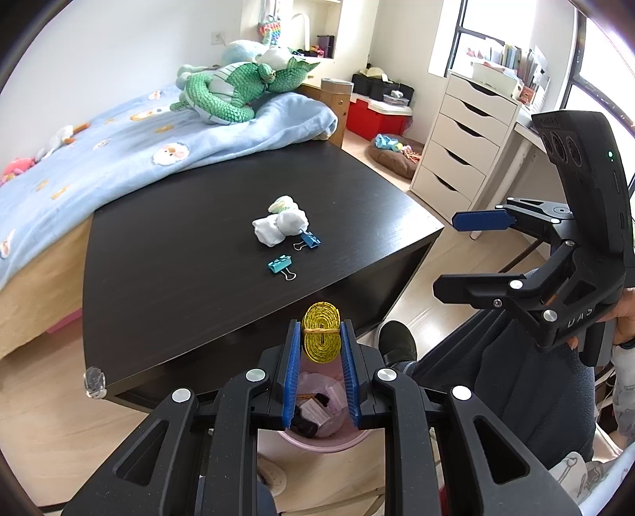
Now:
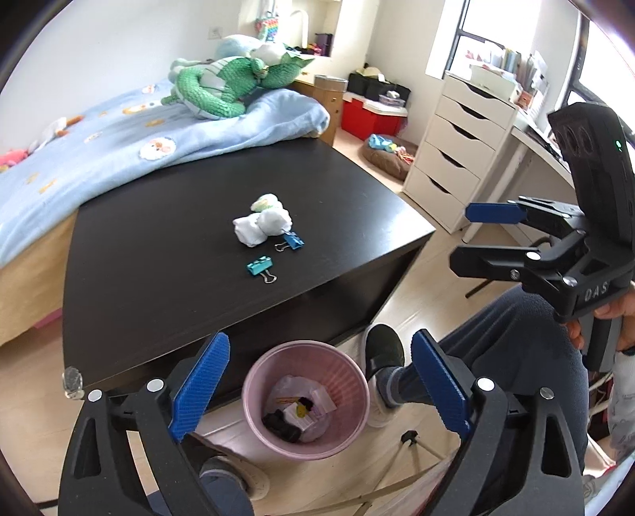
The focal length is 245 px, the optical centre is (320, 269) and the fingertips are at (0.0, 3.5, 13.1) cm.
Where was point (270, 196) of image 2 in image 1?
[286, 198]
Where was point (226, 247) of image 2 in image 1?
[246, 248]
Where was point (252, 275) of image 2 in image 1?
[273, 273]
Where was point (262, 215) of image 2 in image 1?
[280, 216]
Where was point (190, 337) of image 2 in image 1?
[212, 335]
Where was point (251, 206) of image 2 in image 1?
[268, 208]
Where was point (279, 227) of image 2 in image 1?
[298, 227]
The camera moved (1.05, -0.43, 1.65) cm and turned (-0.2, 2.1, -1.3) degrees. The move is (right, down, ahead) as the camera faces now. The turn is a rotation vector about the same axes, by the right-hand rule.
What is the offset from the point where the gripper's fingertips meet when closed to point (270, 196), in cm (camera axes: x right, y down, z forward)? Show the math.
In image 1: (286, 198)
Lens distortion: small
Without the rotation = (286, 198) rotated by (0.2, -2.1, 1.3) degrees = (278, 196)
Disparity in x = 278 - 270 = 8 px, too small to triangulate
Depth by eye ≈ 32.6 cm
Right of the camera ≈ -7.0 cm
Down from the camera ≈ -10.2 cm
Offset = (right, down, depth) - fingertips = (-7.0, -10.2, 32.6) - (0.0, 3.5, 13.1) = (-7.0, -13.7, 19.5) cm
Would closing now pinch that exact spot? no
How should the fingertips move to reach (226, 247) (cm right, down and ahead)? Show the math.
In image 1: (246, 248)
Lens distortion: too large to triangulate
Depth by eye ≈ 29.5 cm
Right of the camera ≈ -12.0 cm
Down from the camera ≈ -2.7 cm
Offset = (right, down, depth) - fingertips = (-12.0, -2.7, 29.5) - (0.0, 3.5, 13.1) = (-12.0, -6.2, 16.4) cm
Would closing now pinch that exact spot? no
